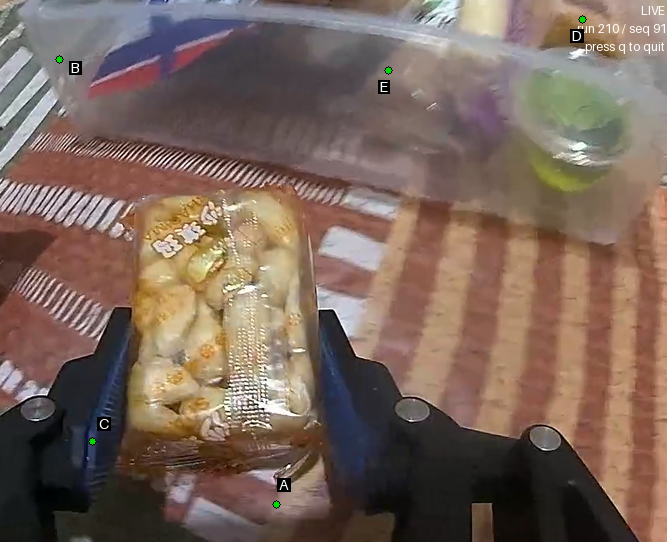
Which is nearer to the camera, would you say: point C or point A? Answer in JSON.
{"result": "point C"}

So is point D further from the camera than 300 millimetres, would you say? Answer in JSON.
{"result": false}

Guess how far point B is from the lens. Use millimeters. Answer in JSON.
{"result_mm": 145}

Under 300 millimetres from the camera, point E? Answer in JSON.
{"result": true}

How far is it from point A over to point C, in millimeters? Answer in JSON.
{"result_mm": 59}

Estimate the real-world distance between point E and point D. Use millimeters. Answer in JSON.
{"result_mm": 102}

